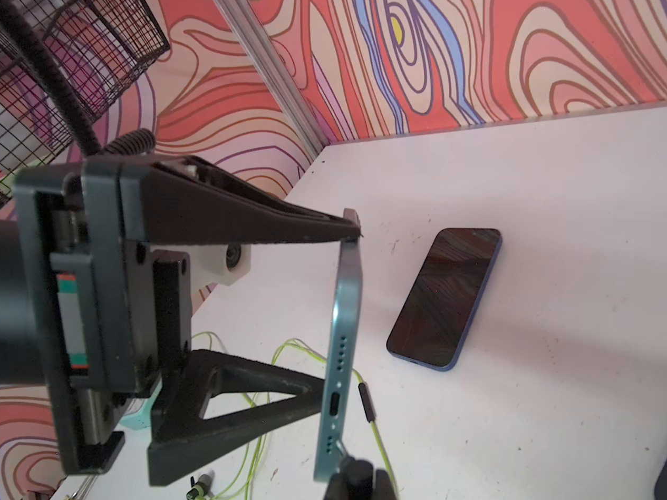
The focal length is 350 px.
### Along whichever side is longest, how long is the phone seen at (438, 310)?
15.1 cm

